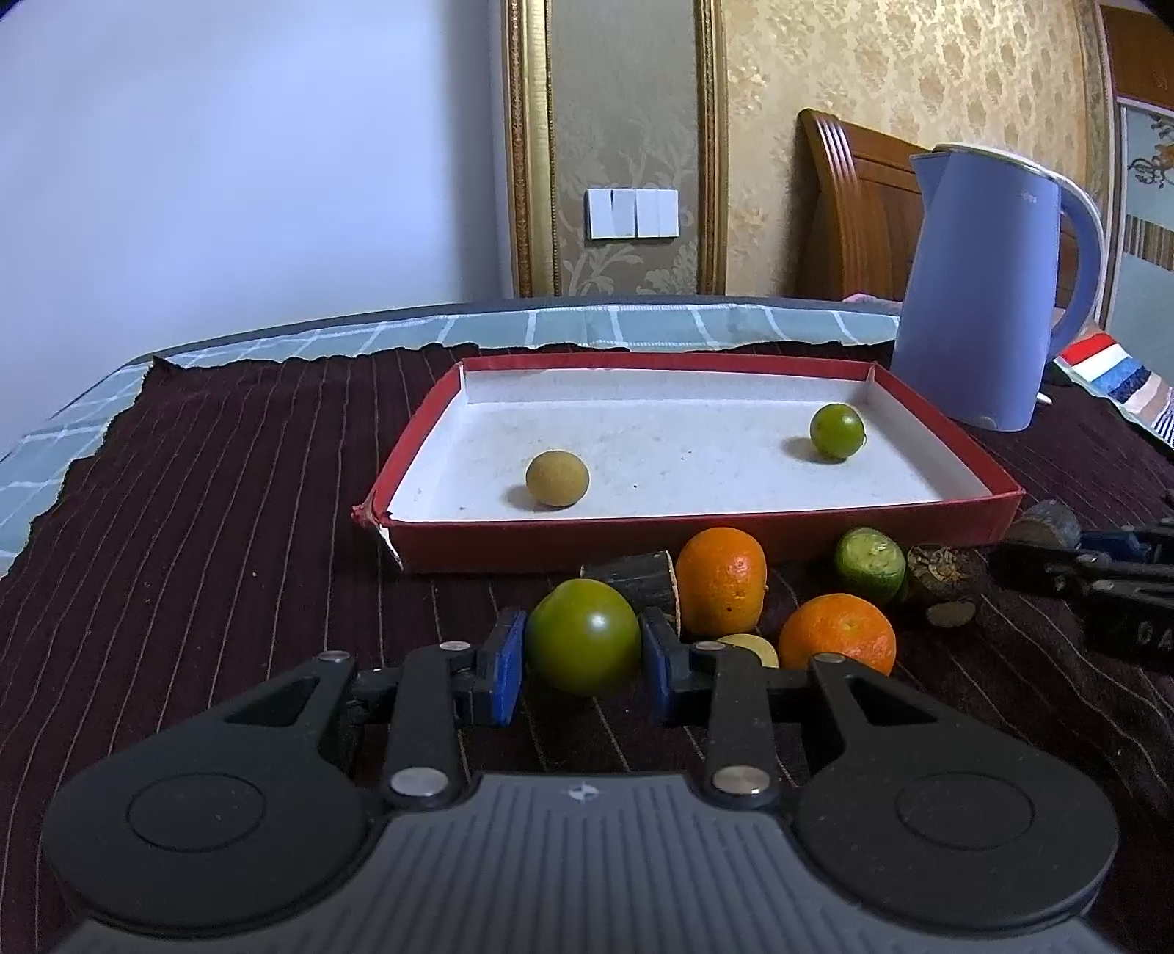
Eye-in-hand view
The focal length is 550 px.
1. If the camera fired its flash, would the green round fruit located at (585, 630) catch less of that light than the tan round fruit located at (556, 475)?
no
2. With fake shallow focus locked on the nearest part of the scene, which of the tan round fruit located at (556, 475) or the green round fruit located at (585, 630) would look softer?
the tan round fruit
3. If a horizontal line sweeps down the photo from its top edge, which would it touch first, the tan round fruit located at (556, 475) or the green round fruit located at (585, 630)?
the tan round fruit
